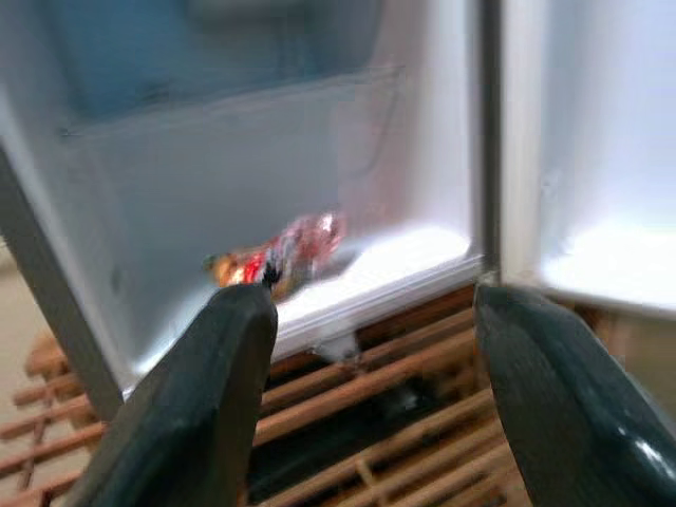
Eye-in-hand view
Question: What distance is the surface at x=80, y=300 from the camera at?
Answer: 0.257 meters

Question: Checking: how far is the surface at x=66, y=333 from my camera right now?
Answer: 0.262 meters

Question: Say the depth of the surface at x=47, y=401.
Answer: 0.342 meters

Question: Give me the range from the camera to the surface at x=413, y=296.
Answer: 0.403 meters

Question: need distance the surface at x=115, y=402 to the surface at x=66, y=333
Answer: 0.061 meters

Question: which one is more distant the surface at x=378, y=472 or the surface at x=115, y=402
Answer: the surface at x=378, y=472

